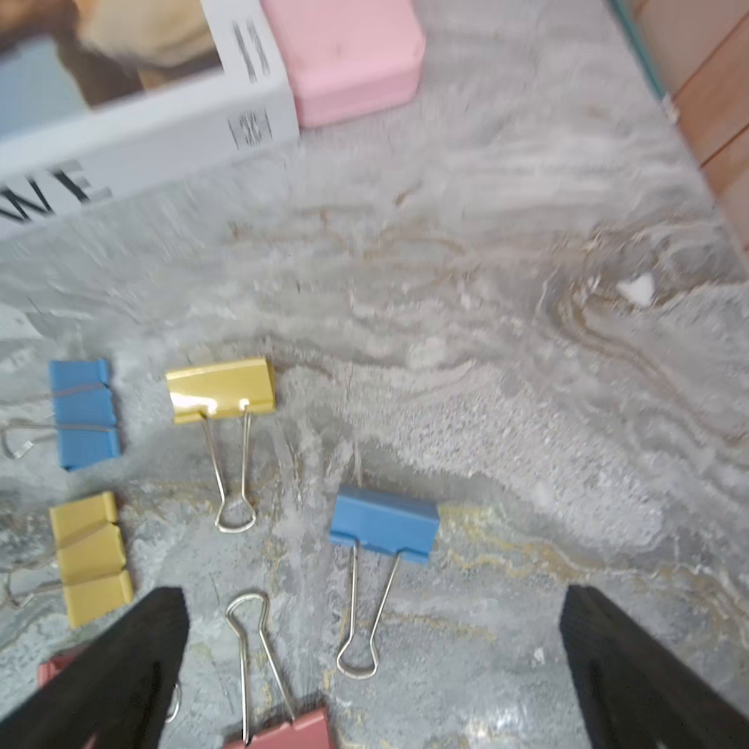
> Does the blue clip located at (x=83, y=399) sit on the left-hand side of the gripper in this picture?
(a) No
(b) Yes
b
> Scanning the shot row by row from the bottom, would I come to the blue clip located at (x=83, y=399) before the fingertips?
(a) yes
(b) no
b
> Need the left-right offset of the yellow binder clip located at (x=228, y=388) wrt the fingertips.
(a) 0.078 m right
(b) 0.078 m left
b
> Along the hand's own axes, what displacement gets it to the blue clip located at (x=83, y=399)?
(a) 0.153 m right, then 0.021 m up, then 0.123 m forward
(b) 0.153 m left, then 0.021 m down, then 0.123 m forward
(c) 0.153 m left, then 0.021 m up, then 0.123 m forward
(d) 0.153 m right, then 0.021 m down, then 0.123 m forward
b
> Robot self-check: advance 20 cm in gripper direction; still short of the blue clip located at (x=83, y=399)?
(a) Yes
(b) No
b
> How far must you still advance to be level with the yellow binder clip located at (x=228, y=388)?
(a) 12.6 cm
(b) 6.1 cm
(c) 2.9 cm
a
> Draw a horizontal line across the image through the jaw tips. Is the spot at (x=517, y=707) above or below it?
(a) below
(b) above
a
